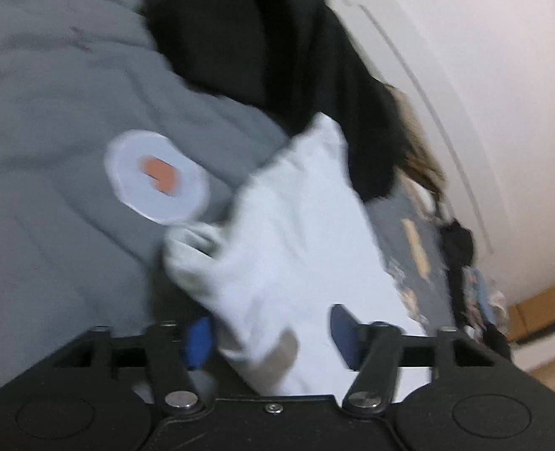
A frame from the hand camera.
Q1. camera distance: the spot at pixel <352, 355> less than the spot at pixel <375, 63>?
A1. yes

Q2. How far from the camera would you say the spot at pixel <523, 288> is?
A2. 176 centimeters

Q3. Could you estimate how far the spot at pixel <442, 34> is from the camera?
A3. 136 centimeters

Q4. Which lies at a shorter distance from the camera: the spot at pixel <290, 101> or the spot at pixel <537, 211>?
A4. the spot at pixel <290, 101>

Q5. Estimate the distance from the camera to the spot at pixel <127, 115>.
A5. 17 centimeters

